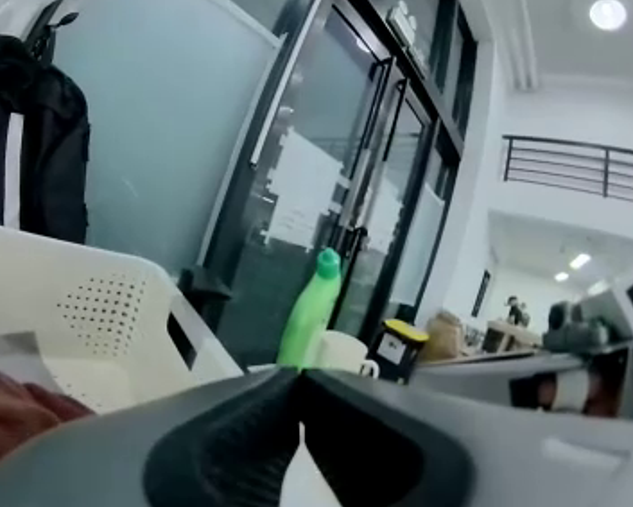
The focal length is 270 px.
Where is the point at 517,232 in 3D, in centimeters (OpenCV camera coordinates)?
(337.8, -31.3, 402.2)

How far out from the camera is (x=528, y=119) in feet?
11.59

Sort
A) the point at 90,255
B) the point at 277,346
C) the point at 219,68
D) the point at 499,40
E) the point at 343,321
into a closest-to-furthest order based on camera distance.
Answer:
the point at 90,255 < the point at 219,68 < the point at 277,346 < the point at 343,321 < the point at 499,40

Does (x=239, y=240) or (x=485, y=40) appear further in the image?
(x=485, y=40)

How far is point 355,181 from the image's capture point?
1.66m

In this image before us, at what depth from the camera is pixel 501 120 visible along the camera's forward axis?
344.2cm

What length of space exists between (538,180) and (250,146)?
174.87 inches

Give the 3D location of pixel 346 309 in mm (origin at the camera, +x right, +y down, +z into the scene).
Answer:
(235, 427, 2062)

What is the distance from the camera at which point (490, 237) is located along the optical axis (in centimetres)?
426.8

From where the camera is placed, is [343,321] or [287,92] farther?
[343,321]

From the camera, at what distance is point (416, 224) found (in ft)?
8.55

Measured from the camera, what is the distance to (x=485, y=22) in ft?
8.50

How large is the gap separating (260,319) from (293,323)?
3.831ft

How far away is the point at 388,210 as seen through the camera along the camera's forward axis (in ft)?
6.96

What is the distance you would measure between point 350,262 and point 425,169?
1.25 metres

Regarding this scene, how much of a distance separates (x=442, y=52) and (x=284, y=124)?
241.9 centimetres

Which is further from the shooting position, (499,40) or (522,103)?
(522,103)

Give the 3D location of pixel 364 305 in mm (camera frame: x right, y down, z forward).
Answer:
(409, 440, 2266)

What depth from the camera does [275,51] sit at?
1.08 m

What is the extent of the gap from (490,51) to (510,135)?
55.03 inches

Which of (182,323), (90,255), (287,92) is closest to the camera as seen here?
(182,323)

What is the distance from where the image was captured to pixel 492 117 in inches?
117.67

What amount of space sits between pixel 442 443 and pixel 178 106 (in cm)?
117.2
